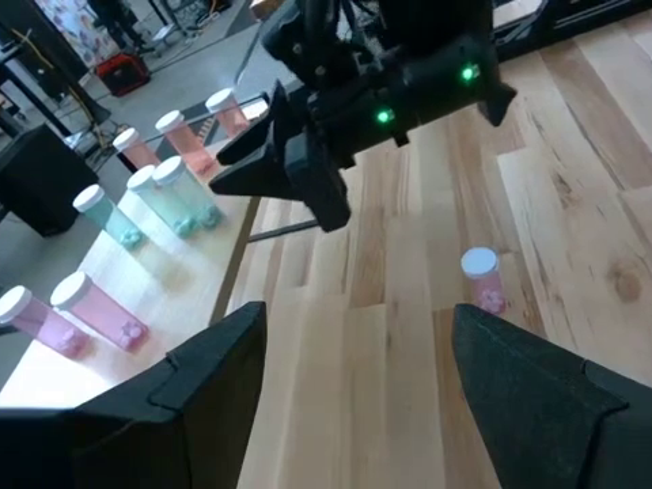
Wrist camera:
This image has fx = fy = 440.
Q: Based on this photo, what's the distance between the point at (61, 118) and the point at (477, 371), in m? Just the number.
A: 5.145
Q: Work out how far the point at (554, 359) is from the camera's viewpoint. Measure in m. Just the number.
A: 0.075
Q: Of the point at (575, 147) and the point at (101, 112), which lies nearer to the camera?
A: point at (575, 147)
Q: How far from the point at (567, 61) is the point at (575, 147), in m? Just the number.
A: 0.175
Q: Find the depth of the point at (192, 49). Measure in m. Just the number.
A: 5.015
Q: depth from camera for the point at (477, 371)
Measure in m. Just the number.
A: 0.092
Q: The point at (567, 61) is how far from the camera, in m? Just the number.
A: 0.559
